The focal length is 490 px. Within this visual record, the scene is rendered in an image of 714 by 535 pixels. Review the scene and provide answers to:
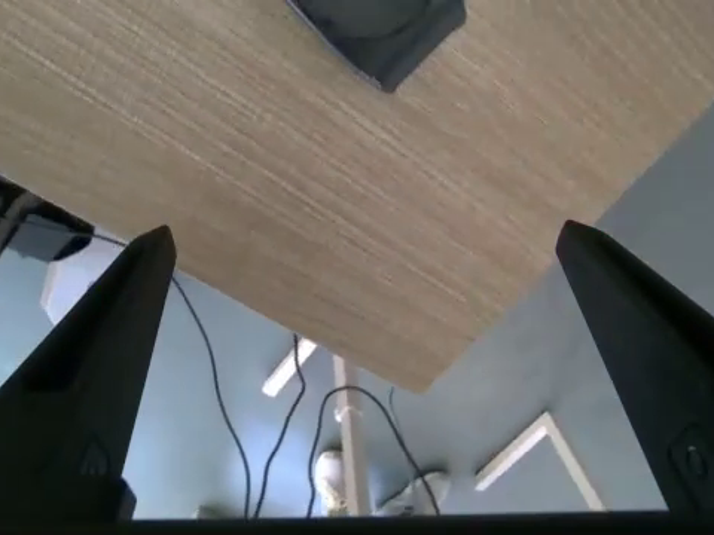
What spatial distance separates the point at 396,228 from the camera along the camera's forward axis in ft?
0.886

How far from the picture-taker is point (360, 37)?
0.220 meters

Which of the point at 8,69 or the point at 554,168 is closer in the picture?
the point at 8,69

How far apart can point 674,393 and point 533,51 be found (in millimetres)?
197

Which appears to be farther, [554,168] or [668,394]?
[554,168]

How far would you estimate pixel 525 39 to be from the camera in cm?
23.3

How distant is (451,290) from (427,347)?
0.044 meters

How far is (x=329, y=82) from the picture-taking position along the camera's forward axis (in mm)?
230

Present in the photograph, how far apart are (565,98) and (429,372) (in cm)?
18.2

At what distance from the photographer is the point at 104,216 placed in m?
0.253

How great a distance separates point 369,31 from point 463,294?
157mm

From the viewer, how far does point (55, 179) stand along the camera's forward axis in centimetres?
24.0

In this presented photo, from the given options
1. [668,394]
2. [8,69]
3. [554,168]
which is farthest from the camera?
[554,168]

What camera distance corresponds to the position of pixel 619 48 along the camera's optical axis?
241 millimetres

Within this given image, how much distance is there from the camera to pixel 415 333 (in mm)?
308

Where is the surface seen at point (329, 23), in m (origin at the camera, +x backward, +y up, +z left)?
(-0.216, 0.109, 0.012)

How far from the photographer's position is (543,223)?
28.5 centimetres

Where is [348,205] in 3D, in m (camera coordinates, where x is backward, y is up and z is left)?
(-0.261, 0.033, 0.005)

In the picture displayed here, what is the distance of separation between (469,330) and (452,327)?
11mm

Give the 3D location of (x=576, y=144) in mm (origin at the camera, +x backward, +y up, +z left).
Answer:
(-262, 64, -114)

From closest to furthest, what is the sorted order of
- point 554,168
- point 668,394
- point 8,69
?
point 668,394 < point 8,69 < point 554,168

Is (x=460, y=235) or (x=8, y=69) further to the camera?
(x=460, y=235)
